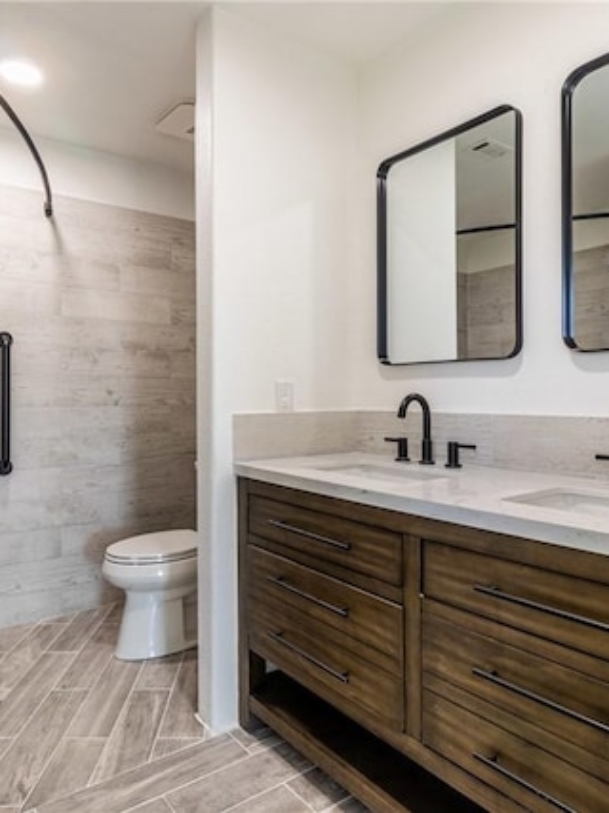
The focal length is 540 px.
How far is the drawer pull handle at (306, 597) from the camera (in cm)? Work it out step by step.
Edge pixels: (270, 579), (348, 615)
Actual size: about 25.7 cm
Apparent size = sqrt((348 - 270)^2 + (615 - 579)^2) = 86 px
Distance = focal length * actual size / apparent size = 540 * 25.7 / 86 = 161.4 cm
